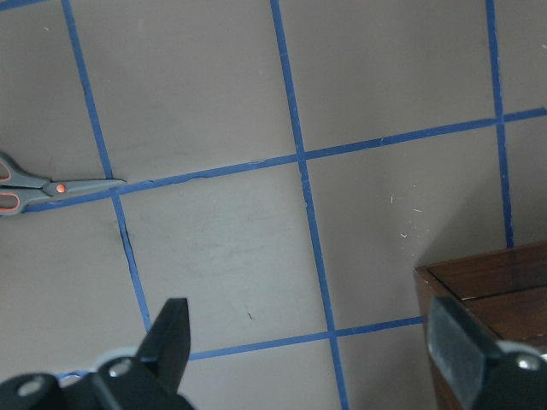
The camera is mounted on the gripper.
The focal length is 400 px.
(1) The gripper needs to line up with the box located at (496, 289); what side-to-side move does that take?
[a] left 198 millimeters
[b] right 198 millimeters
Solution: b
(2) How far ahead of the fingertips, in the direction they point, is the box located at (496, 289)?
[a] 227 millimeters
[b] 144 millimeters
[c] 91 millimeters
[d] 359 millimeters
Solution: a
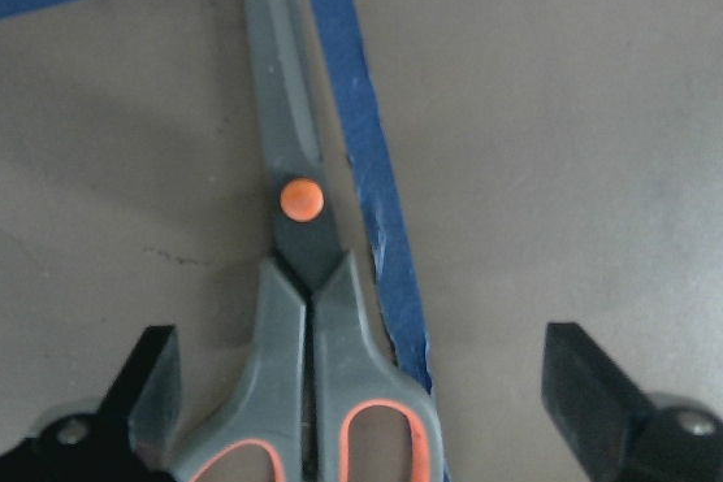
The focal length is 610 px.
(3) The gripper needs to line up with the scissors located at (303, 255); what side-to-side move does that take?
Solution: left 15 millimeters
